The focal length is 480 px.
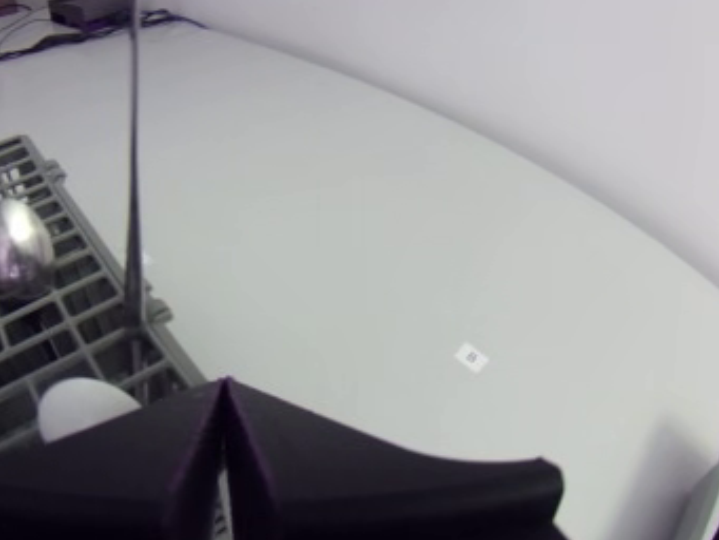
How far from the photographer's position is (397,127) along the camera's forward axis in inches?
19.47

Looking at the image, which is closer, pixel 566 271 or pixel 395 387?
pixel 395 387

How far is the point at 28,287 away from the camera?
0.119 metres

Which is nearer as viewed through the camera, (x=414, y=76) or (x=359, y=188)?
(x=359, y=188)

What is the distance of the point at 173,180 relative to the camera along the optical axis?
1.269 ft

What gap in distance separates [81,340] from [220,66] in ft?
1.885

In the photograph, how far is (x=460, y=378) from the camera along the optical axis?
27.7 centimetres

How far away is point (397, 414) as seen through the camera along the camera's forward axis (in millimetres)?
254

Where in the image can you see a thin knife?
(135,123)

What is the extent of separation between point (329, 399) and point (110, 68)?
1.954 ft

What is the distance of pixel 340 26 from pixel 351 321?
446 millimetres

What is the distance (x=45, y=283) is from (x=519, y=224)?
36.0cm

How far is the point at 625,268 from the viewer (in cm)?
37.3

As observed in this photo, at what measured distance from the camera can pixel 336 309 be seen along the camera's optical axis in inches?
11.97

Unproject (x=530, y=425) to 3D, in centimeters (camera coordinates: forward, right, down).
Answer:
(25.9, 10.4, 8.8)

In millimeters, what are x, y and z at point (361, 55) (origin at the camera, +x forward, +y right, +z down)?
(580, 15, -274)

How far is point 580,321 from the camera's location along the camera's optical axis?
32.3 centimetres

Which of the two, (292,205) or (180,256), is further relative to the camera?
(292,205)
